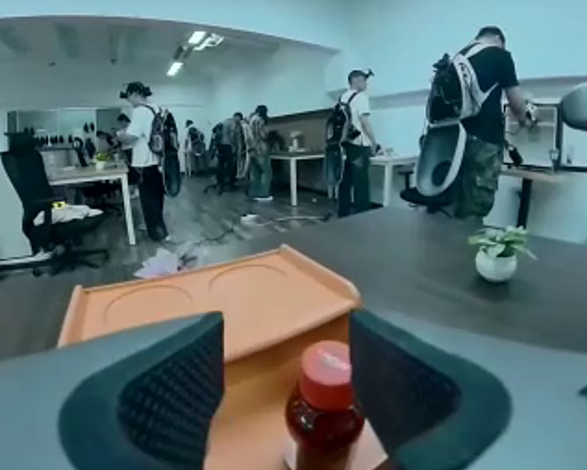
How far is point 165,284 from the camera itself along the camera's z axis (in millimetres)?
291

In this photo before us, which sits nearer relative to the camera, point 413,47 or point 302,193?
point 413,47

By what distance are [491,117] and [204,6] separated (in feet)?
8.89

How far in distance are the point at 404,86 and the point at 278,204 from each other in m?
2.44

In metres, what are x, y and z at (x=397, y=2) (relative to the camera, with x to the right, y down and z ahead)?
(1.225, -2.586, 2.382)

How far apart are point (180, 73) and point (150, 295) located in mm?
5628

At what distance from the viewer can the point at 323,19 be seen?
9.279 ft

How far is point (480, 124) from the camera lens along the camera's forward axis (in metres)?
1.38

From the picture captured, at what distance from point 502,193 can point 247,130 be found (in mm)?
3572

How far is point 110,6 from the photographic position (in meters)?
1.66

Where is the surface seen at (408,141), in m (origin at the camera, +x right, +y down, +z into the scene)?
(1.370, -1.068, 3.032)

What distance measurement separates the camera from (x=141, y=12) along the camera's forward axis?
1.82m

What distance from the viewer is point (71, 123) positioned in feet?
13.66

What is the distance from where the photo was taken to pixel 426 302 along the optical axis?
1.189 feet

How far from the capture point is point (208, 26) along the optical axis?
2.23 meters

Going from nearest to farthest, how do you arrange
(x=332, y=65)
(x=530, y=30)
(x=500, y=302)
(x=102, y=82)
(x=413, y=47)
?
1. (x=500, y=302)
2. (x=530, y=30)
3. (x=413, y=47)
4. (x=332, y=65)
5. (x=102, y=82)

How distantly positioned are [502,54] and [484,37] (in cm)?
18.7

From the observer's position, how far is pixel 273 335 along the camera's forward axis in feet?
0.76

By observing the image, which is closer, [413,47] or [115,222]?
[413,47]

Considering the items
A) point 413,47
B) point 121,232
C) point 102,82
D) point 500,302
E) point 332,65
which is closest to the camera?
point 500,302

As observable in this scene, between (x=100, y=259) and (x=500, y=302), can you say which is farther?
(x=100, y=259)

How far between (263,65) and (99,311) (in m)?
5.76

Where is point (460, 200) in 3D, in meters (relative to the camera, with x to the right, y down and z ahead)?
(1.083, -0.190, 1.660)
